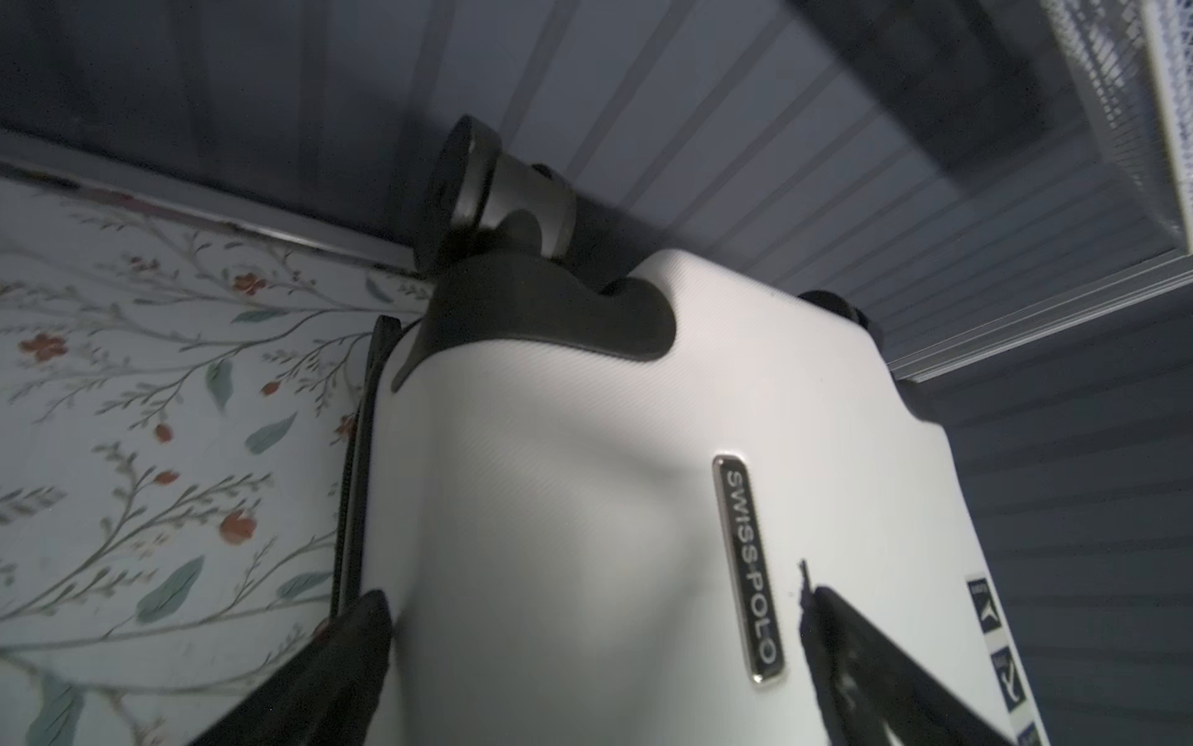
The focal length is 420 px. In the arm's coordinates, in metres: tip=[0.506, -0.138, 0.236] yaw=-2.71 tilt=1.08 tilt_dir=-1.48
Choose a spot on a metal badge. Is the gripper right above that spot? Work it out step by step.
Metal badge: at (749, 567)
Spot straight below the gripper: (581, 616)
Error right in the image ≈ 0.060 m
Error up in the image ≈ 0.012 m
Image right, in the arm's axes = (cos(yaw), sin(yaw)) = (cos(-2.71), sin(-2.71)) = (-0.908, -0.418)
Image up, in the arm's axes = (-sin(yaw), cos(yaw)) = (0.418, -0.908)
Move = error right × image right + error up × image up = 0.060 × (-0.908, -0.418) + 0.012 × (0.418, -0.908) = (-0.049, -0.036) m
Target = tip + move = (0.506, -0.138) + (-0.049, -0.036) = (0.457, -0.174) m
Length of the move = √((-0.049)² + (-0.036)²) = 0.061 m
Lined up (within 0.02 m)? 0.061 ≥ 0.02, so no
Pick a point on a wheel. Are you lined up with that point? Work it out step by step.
Wheel: at (471, 187)
Spot straight below the gripper: (581, 616)
Error right in the image ≈ -0.040 m
Error up in the image ≈ 0.132 m
Image right, in the arm's axes = (cos(yaw), sin(yaw)) = (cos(-2.71), sin(-2.71)) = (-0.908, -0.418)
Image up, in the arm's axes = (-sin(yaw), cos(yaw)) = (0.418, -0.908)
Move = error right × image right + error up × image up = -0.040 × (-0.908, -0.418) + 0.132 × (0.418, -0.908) = (0.091, -0.103) m
Target = tip + move = (0.506, -0.138) + (0.091, -0.103) = (0.597, -0.241) m
Length of the move = √(0.091² + (-0.103)²) = 0.137 m
Lined up (within 0.02 m)? 0.137 ≥ 0.02, so no
